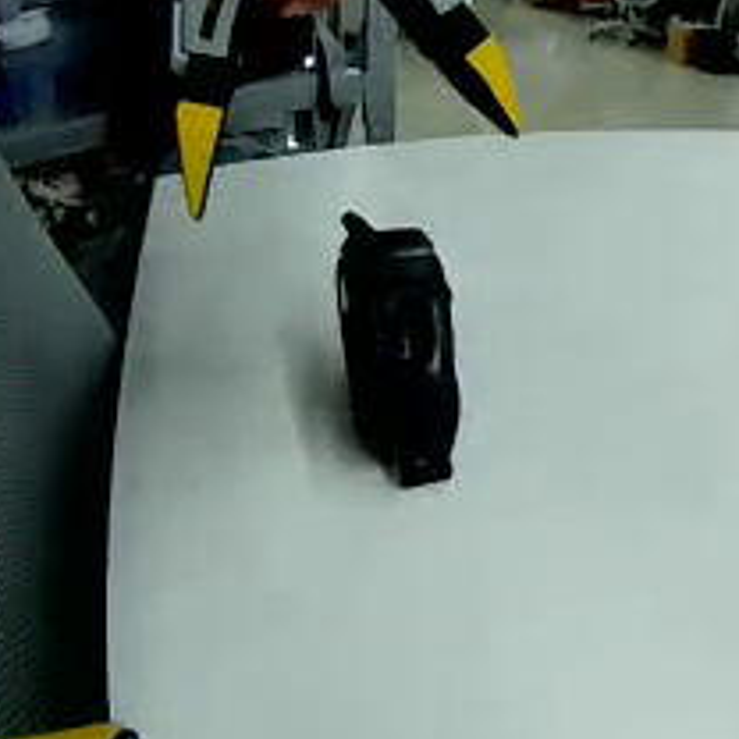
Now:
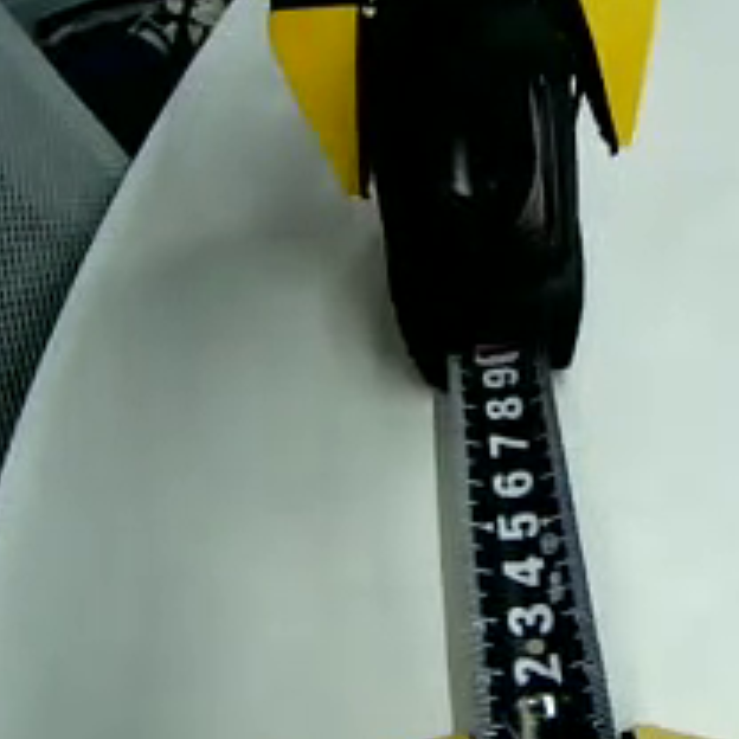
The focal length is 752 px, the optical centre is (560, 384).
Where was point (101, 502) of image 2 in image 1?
[191, 528]
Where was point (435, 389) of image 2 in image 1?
[382, 452]
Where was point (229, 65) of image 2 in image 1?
[183, 257]
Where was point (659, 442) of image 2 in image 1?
[506, 467]
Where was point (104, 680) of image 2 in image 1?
[222, 614]
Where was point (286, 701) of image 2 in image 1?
[338, 602]
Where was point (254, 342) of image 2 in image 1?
[265, 438]
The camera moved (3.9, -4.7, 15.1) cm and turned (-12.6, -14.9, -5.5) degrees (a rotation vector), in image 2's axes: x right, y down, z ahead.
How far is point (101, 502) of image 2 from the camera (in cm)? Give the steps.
Same point in image 1: (191, 528)
Lens distortion: too large to triangulate
Depth ≈ 16.1 cm
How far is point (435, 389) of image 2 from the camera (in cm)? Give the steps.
Same point in image 1: (382, 452)
Lens distortion: small
Corrected for the turn = (382, 452) rotated by (12.6, 14.9, 5.5) degrees = (583, 278)
Parallax in x = 583 − 435 = 148 px
Pixels from centre = 583 − 560 = 23 px
Depth = (focal length × move right − pixels from centre × move ahead) ÷ parallax = (752 × 3.9 − 23 × 15.1) ÷ 148 = (2932.8 − 347.3) ÷ 148 = 2585.5 ÷ 148 = 17.5 cm
